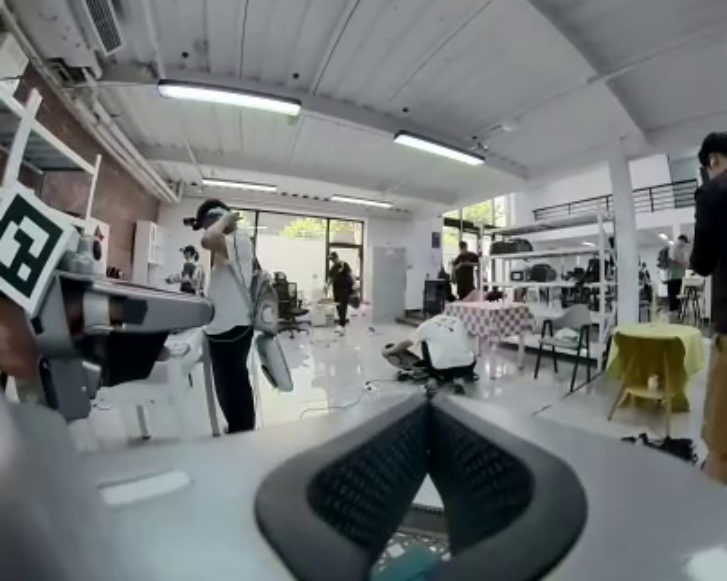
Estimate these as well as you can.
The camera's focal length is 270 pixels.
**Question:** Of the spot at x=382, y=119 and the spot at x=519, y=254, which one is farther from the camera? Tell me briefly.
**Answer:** The spot at x=519, y=254, by depth.

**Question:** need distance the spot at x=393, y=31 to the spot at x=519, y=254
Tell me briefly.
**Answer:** About 2.98 m apart.

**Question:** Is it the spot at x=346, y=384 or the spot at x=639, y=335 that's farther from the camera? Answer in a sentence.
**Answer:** It would be the spot at x=346, y=384.

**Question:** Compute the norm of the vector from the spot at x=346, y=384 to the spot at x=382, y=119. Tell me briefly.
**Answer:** Approximately 2.77 m.

